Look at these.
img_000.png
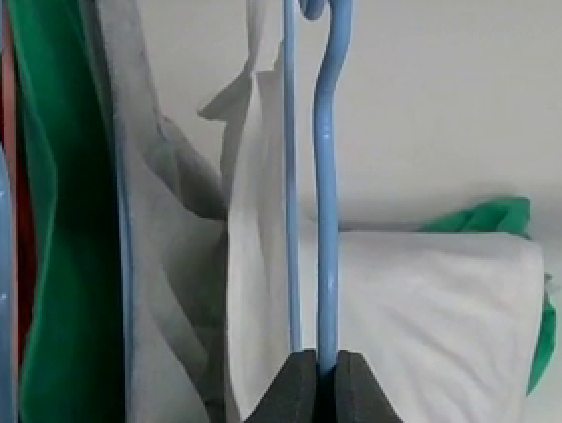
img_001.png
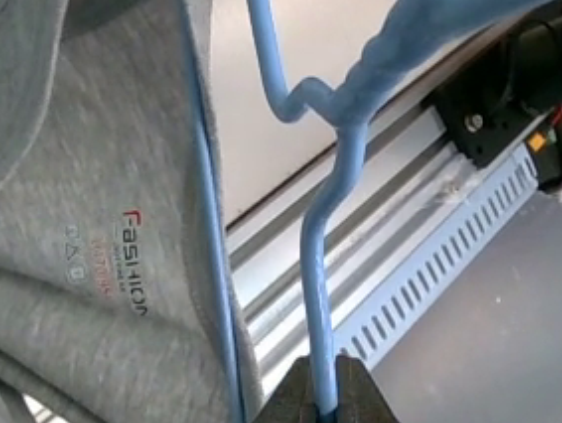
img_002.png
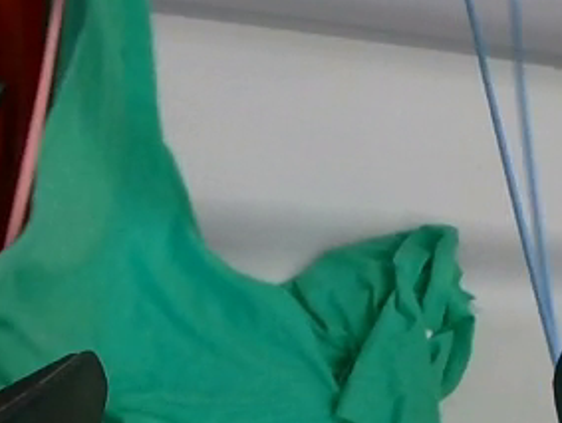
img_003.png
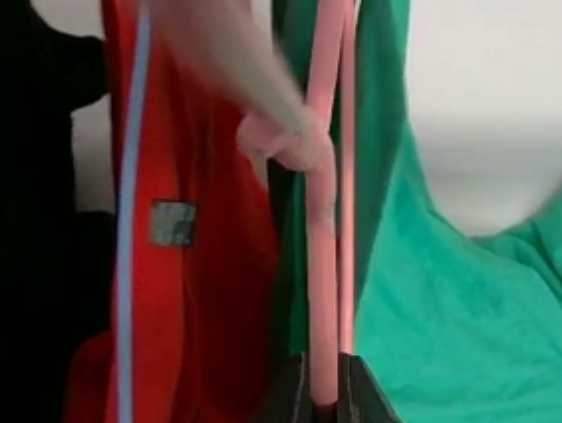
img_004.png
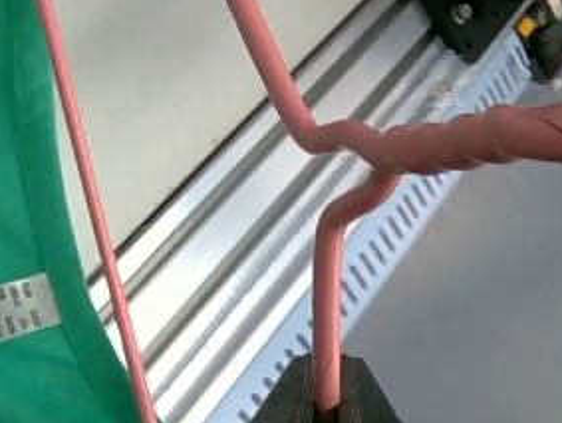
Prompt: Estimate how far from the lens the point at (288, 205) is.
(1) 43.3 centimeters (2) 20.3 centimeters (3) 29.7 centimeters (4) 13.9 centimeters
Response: 1

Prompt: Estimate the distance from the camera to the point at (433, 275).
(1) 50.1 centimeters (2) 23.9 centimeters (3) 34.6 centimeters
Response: 1

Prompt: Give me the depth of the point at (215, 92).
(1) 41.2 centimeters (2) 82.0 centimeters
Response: 1

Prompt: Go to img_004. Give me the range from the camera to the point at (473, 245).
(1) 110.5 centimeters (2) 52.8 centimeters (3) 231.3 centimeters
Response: 2

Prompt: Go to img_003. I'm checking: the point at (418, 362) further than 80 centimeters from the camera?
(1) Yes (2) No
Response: 2

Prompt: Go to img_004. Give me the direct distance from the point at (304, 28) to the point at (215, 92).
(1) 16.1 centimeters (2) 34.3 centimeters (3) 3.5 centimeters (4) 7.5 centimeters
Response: 4

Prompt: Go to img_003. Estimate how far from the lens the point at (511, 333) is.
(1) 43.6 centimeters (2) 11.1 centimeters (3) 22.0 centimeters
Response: 1

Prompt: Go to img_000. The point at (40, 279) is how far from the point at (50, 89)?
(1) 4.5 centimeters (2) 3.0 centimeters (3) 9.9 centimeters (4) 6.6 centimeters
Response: 4

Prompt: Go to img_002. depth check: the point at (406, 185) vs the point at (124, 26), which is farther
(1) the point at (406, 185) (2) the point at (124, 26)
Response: 1

